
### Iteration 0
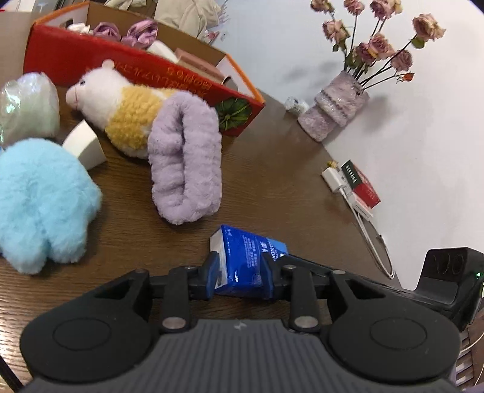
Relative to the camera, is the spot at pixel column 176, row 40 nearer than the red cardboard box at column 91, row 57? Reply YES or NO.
NO
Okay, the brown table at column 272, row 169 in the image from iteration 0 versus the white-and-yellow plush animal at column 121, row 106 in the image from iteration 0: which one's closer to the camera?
The nearer one is the white-and-yellow plush animal.

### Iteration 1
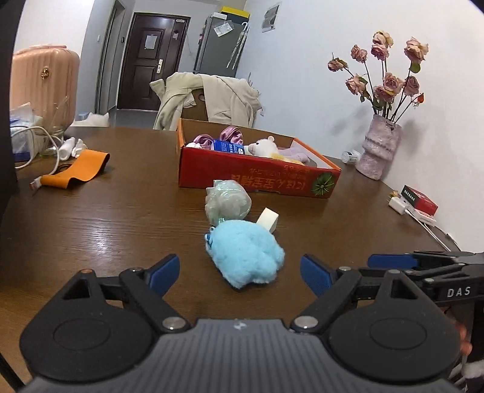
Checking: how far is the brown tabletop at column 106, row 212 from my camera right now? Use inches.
Estimated at 10.5 in.

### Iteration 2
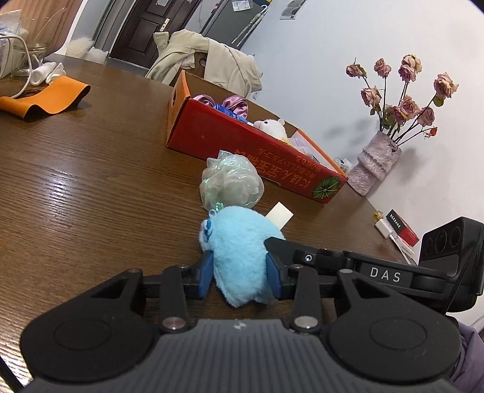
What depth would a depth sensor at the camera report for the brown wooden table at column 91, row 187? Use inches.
Close to 6.2 in.
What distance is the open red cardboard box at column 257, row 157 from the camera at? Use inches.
It's about 12.3 in away.
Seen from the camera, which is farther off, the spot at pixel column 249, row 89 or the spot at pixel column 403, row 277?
the spot at pixel column 249, row 89
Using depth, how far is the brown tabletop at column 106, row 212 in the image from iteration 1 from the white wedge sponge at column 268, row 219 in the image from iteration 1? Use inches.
Just about 8.6 in.
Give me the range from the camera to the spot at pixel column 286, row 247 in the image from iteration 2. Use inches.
6.0 in, roughly.
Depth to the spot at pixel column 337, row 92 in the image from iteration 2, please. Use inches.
41.1 in or so.
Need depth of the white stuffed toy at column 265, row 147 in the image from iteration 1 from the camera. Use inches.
Roughly 18.2 in from the viewpoint.
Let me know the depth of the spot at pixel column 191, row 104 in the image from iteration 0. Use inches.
Close to 6.2 in.
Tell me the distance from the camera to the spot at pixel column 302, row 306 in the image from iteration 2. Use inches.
It's roughly 2.8 in from the lens.
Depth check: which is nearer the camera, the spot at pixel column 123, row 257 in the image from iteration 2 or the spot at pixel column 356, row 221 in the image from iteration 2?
I'd say the spot at pixel column 123, row 257 in the image from iteration 2.
